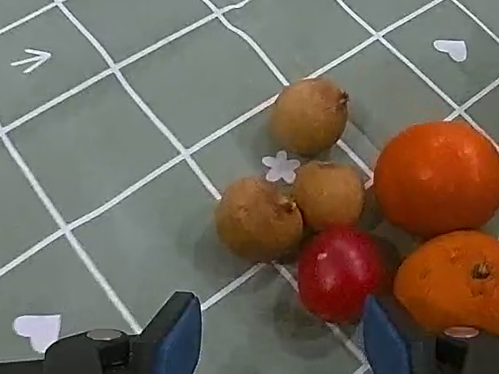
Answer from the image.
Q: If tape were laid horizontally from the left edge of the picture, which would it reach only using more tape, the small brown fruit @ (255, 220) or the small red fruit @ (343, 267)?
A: The small red fruit
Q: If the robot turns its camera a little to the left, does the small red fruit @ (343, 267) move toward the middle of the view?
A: No
